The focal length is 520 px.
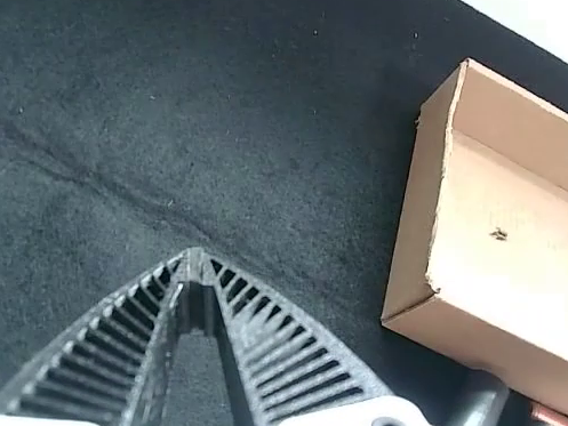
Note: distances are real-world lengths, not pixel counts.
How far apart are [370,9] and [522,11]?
0.134m

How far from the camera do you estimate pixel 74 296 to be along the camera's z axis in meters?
0.180

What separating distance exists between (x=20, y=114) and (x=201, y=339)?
11.7 centimetres

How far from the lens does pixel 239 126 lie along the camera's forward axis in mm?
252

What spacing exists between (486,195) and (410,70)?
0.094 meters

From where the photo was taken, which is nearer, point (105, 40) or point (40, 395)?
point (40, 395)

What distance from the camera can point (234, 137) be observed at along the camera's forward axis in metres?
0.247

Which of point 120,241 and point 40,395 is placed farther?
point 120,241

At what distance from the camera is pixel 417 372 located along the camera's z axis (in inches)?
8.93

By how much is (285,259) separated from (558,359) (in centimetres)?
10.7

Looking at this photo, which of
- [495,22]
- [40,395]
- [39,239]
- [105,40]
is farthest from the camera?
[495,22]

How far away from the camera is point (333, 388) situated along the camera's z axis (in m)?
0.086

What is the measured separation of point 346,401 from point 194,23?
0.777 feet

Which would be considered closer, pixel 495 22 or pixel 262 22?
pixel 262 22

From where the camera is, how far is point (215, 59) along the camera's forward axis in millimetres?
266

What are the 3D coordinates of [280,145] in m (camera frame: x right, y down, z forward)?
(-0.002, -0.033, 0.257)

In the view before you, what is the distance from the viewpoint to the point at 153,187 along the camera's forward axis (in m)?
0.215

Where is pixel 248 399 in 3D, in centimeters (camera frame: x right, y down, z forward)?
(-0.6, 3.0, 8.6)

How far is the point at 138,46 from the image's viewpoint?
9.80 inches

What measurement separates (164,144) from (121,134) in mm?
19

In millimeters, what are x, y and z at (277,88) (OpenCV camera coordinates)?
(-4, -66, 276)

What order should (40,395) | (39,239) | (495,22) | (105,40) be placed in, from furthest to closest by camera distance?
(495,22), (105,40), (39,239), (40,395)

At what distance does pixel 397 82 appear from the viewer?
0.322 meters
